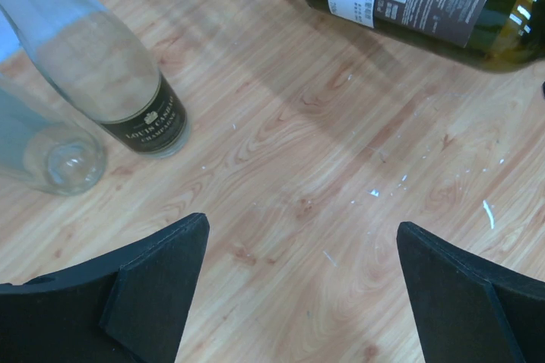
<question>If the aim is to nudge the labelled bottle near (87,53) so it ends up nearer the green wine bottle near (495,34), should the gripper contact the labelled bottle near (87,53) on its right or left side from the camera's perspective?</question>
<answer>left</answer>
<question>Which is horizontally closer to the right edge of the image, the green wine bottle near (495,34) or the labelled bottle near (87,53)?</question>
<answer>the green wine bottle</answer>
